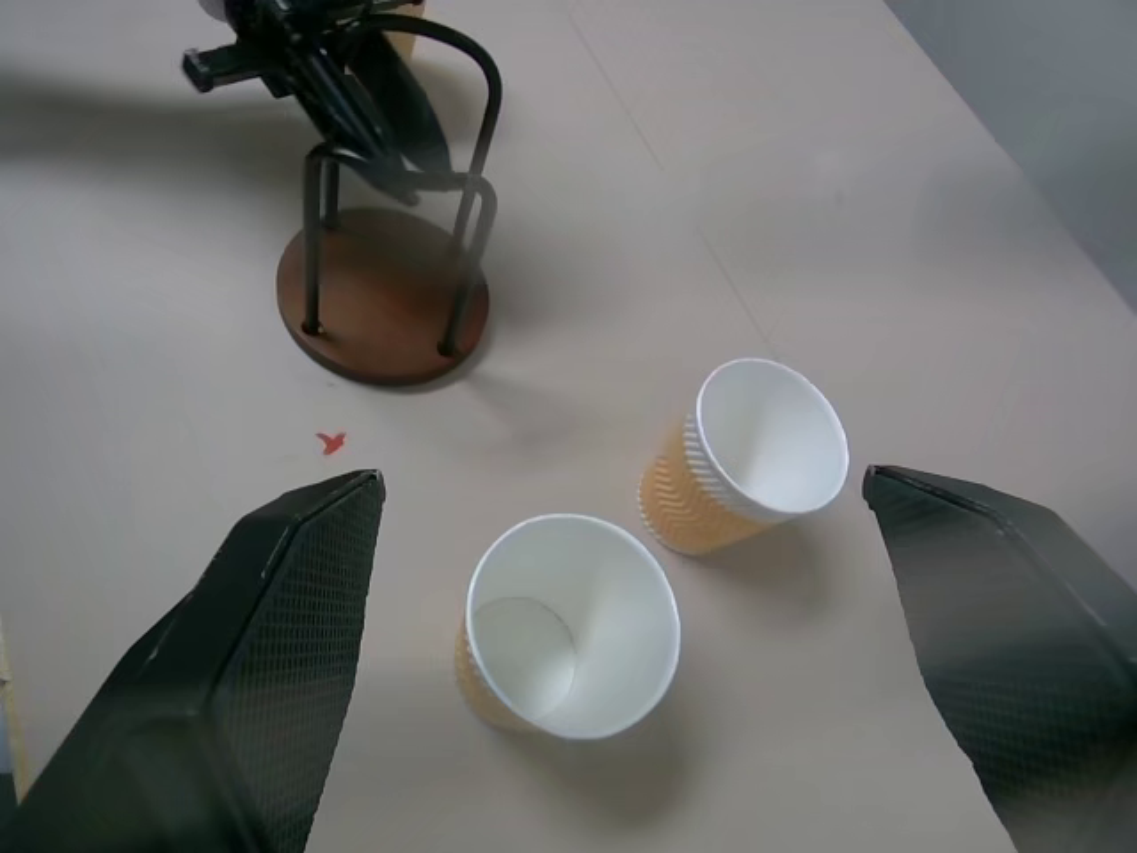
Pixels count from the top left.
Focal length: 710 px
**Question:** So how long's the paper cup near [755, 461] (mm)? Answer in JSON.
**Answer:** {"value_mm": 100}

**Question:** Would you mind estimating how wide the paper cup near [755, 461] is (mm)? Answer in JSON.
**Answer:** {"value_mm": 68}

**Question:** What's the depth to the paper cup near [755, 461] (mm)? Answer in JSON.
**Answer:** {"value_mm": 350}

